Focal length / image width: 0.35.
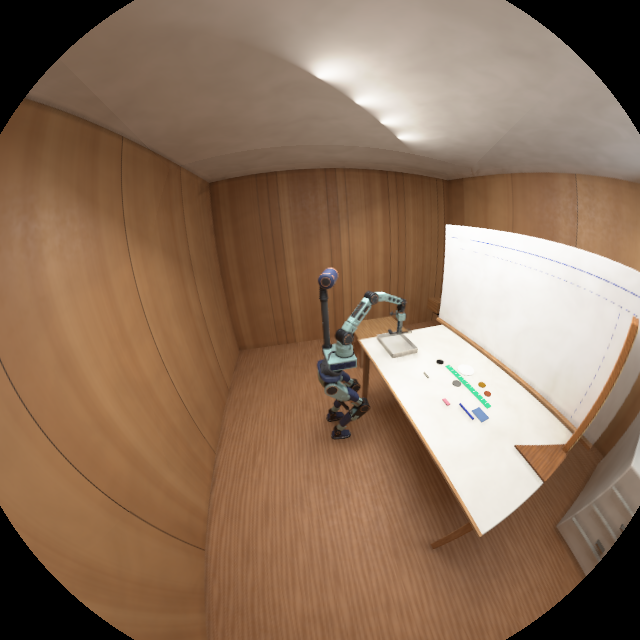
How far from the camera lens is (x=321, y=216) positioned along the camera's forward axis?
2.96 m

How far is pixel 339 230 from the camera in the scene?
3.09 metres

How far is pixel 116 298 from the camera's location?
0.85 m

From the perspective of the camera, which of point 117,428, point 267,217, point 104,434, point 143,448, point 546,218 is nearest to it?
point 104,434

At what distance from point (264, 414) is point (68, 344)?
205.7 cm

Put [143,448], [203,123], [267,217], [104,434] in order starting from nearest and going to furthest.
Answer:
[104,434]
[143,448]
[203,123]
[267,217]

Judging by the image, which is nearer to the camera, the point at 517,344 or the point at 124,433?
the point at 124,433

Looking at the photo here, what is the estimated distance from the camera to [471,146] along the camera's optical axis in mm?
1325

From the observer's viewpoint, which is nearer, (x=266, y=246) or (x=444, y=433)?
(x=444, y=433)

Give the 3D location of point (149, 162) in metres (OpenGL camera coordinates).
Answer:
(-1.276, 1.179, -1.017)

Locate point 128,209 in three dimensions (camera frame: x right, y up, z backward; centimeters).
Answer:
(-119.3, 68.8, -90.1)

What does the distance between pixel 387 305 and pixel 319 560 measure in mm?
3602

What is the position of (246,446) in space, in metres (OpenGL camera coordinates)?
(-0.719, -1.237, -1.857)

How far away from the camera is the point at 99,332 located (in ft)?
2.29

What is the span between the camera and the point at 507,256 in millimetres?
1277

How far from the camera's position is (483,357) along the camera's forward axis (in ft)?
5.33

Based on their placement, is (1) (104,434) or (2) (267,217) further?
(2) (267,217)

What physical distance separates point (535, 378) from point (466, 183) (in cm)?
310.6

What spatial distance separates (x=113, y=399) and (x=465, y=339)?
276.7cm

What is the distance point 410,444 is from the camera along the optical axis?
5.703 feet

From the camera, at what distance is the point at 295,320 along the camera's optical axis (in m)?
3.54

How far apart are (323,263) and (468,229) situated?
2089mm

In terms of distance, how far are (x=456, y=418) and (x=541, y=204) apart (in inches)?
104.98
